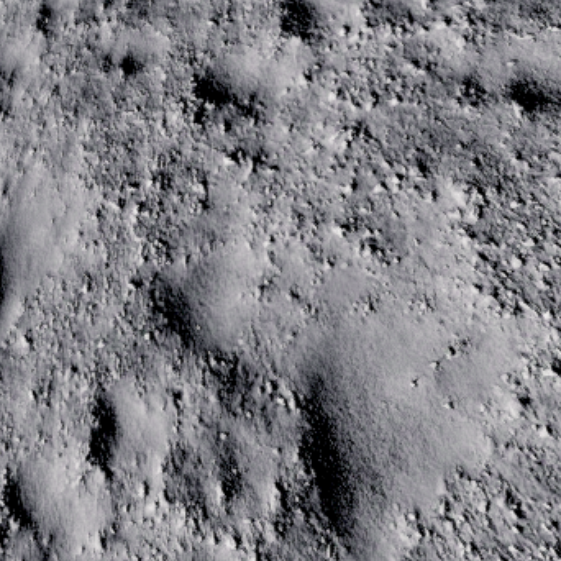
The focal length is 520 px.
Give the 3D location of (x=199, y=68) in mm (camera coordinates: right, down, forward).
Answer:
(-839, -2164, 5169)

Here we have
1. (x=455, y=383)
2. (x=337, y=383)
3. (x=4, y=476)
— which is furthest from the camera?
(x=4, y=476)

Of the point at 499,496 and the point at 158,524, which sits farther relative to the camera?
the point at 158,524

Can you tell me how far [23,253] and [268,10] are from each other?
3575 mm

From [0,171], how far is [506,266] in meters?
5.70

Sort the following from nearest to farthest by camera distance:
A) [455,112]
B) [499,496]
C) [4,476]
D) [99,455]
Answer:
[499,496] → [455,112] → [99,455] → [4,476]

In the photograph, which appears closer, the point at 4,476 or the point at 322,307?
the point at 322,307

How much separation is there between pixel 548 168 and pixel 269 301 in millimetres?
2072

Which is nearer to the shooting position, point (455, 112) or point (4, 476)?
point (455, 112)

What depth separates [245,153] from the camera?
4577mm

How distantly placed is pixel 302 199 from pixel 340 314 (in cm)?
101

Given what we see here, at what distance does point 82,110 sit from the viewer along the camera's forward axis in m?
5.79

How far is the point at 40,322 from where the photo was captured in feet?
16.5

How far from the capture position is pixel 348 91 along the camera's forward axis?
14.2ft

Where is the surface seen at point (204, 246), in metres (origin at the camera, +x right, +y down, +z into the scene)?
(-0.67, -0.30, 4.45)

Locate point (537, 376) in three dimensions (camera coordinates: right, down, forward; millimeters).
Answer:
(1447, 537, 3172)

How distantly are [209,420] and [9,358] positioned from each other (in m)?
2.45

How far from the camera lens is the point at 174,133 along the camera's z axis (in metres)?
5.03

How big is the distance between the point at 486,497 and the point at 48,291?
13.7ft

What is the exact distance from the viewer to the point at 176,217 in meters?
4.69

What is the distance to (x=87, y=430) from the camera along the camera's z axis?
4.38 meters

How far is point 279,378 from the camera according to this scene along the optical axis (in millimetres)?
3816

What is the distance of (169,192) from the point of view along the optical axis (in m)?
4.82
